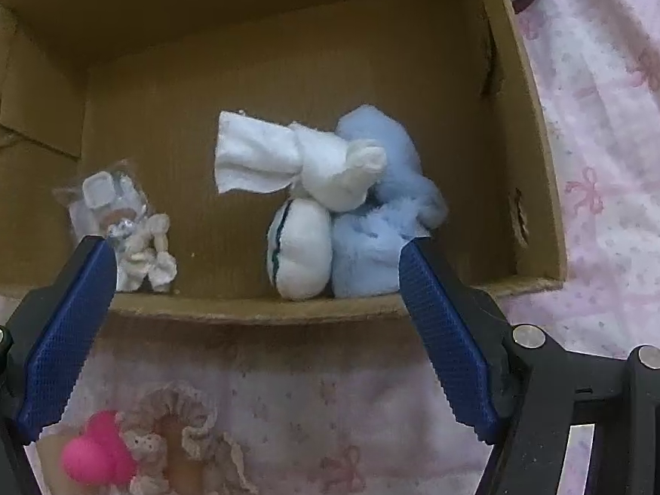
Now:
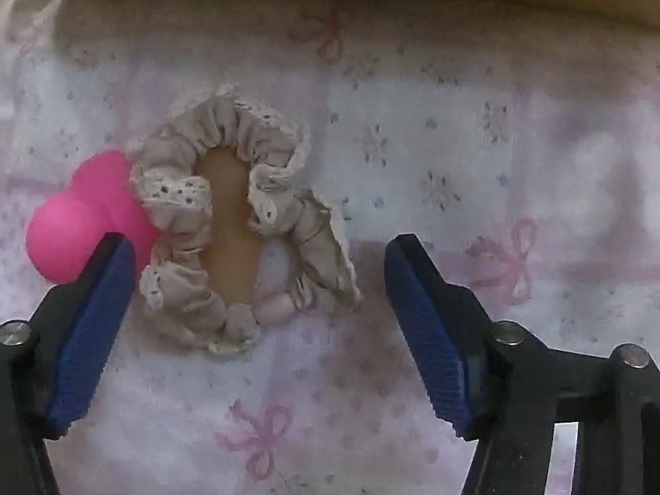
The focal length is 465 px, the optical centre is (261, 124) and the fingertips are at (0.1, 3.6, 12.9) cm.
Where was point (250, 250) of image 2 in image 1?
[192, 469]
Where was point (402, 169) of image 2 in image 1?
[276, 421]
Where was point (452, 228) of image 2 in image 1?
[307, 453]
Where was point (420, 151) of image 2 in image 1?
[285, 410]
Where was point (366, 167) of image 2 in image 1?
[255, 421]
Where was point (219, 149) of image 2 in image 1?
[168, 416]
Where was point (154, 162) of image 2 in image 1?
[129, 426]
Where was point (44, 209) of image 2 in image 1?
[69, 443]
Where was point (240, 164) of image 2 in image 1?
[180, 424]
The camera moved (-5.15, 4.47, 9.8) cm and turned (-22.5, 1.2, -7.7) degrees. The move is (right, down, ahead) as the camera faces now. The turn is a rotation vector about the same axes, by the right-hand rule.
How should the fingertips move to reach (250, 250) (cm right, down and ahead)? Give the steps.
Same point in image 1: (192, 469)
Lens distortion: too large to triangulate
Depth: about 12.8 cm
Right of the camera = (x - centre x) * depth / focal length = (250 - 261) * 12.8 / 465 = -0.3 cm
Down from the camera = (y - centre y) * depth / focal length = (250 - 124) * 12.8 / 465 = 3.5 cm
From the fingertips = (right, down, depth) - fingertips = (-0.3, 3.5, 12.8) - (0.1, 3.6, 12.9) = (-0.4, -0.1, -0.1) cm
Would closing now pinch that exact spot? yes
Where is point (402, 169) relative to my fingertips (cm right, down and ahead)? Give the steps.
Same point in image 1: (276, 421)
Lens distortion: large, but it has little effect on this depth
Corrected for the turn = (276, 421) rotated by (22.5, -1.2, 7.7) degrees = (242, 206)
Disparity in x = 242 - 402 = -160 px
Pixels from centre = 242 - 261 = -19 px
Depth = (focal length * move right - pixels from centre * move ahead) / disparity = (465 * (-5.15) - (-19) * 9.8) / (-160) = (-2394.75 - (-186.2)) / (-160) = -2208.55 / (-160) = 13.8 cm
Right of the camera = (x - centre x) * depth / focal length = (402 - 261) * 13.8 / 465 = 4.2 cm
Down from the camera = (y - centre y) * depth / focal length = (169 - 124) * 13.8 / 465 = 1.3 cm
From the fingertips = (right, down, depth) - fingertips = (4.2, 1.3, 13.8) - (0.1, 3.6, 12.9) = (4.1, -2.3, 0.9) cm
Would closing now pinch that exact spot? no
